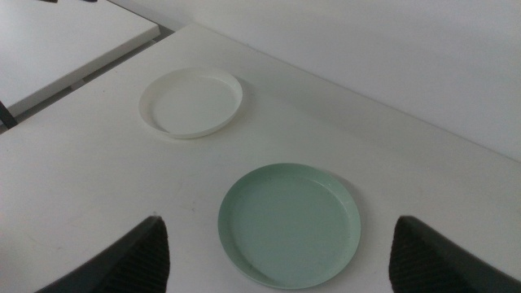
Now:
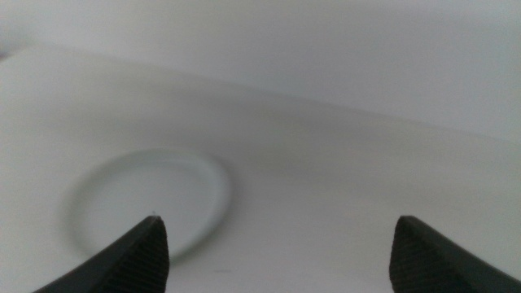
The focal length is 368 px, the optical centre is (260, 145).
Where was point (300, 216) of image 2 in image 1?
hidden
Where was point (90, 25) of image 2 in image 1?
[260, 22]
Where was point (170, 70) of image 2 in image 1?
[325, 78]
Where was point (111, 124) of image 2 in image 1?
[265, 130]
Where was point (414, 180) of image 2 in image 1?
out of view
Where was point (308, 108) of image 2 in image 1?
[468, 152]
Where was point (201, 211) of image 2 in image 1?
[335, 246]
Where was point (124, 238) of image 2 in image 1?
on the gripper
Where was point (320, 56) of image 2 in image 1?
[499, 102]
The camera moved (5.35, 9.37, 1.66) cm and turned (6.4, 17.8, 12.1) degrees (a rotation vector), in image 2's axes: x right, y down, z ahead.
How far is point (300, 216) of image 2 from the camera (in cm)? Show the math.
Match in image 1: hidden, so can't triangulate
Depth ≈ 45.8 cm
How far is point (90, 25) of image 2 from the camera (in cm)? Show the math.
Match in image 1: (260, 22)
Lens distortion: small
Corrected for the turn = (260, 22) rotated by (-6.4, -17.8, -12.1) degrees = (122, 75)
Disparity in y = 75 − 25 = 50 px
Pixels from centre = 75 − 145 = -70 px
Depth = (focal length × move down − pixels from centre × move ahead) ÷ disparity = (368 × 9.37 − (-70) × 1.66) ÷ 50 = (3448.16 − (-116.2)) ÷ 50 = 3564.36 ÷ 50 = 71.3 cm
